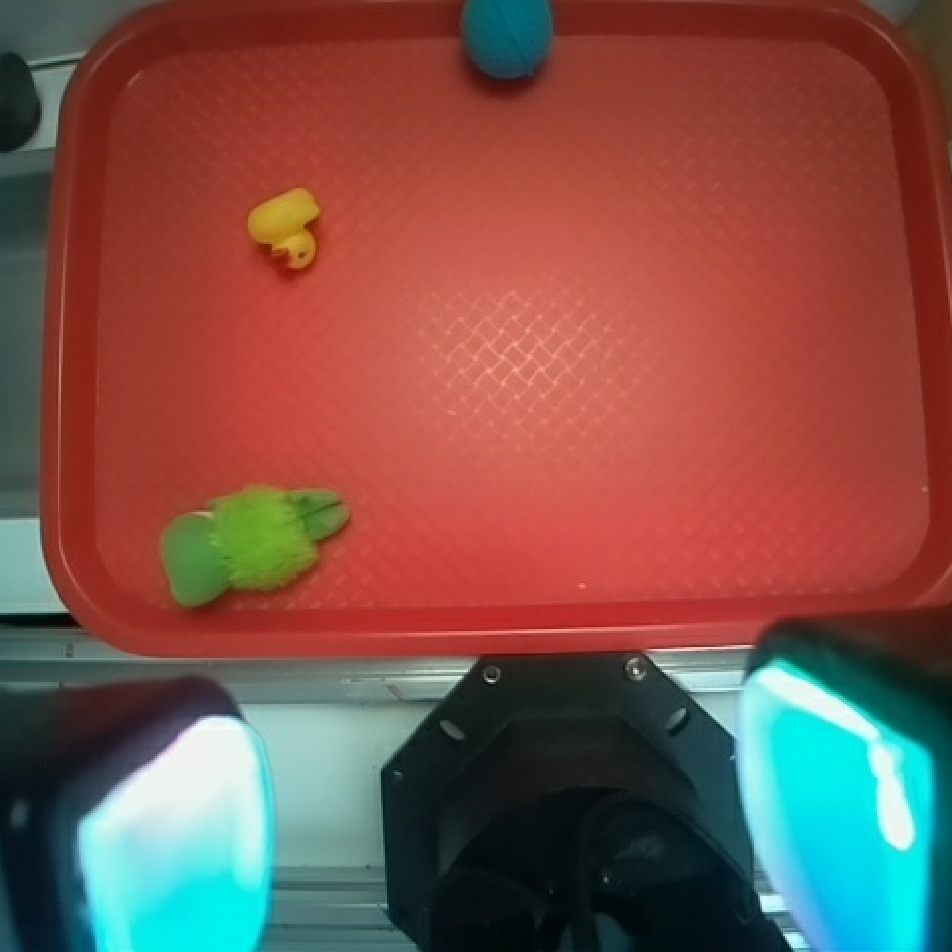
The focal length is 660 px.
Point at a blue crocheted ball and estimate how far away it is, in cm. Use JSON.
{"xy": [506, 34], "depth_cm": 27.9}
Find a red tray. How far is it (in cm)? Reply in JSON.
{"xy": [701, 397], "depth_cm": 29.3}
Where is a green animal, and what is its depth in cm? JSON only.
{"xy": [248, 542], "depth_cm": 25.5}
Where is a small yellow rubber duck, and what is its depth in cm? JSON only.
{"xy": [284, 227], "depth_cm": 28.0}
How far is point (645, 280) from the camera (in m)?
0.296
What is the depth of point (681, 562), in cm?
28.7
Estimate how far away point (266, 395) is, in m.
0.286
